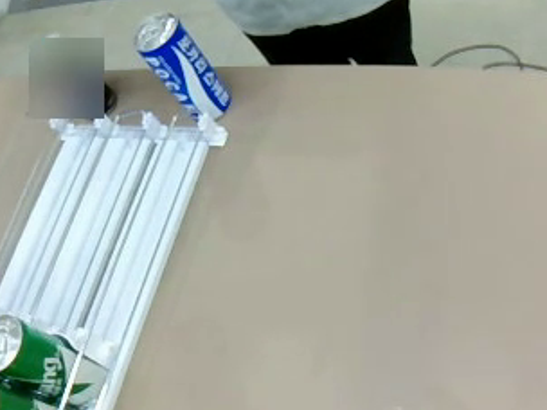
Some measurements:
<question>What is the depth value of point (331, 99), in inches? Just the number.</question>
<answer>26.7</answer>
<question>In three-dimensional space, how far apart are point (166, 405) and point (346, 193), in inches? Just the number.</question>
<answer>10.2</answer>
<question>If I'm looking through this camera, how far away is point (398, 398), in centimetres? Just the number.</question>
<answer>50.9</answer>
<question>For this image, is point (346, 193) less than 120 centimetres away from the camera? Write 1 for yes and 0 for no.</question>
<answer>1</answer>
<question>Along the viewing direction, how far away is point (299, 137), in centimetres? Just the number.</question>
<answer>66.8</answer>
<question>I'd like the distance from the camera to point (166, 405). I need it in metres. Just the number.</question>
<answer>0.579</answer>
